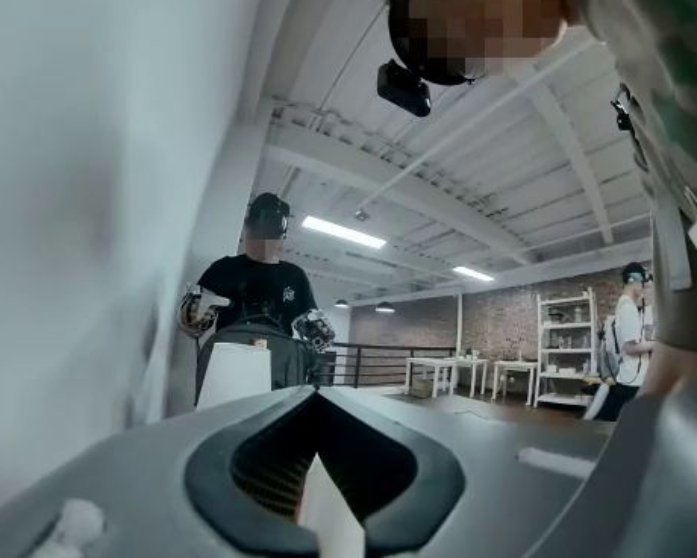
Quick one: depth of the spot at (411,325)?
5.37 metres

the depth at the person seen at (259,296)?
0.84 metres

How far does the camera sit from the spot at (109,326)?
0.32 metres

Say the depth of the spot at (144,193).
0.39 metres

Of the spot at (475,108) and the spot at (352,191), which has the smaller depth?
the spot at (475,108)

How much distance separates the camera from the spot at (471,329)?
5.10 metres

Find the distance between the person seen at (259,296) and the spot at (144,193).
0.55 metres

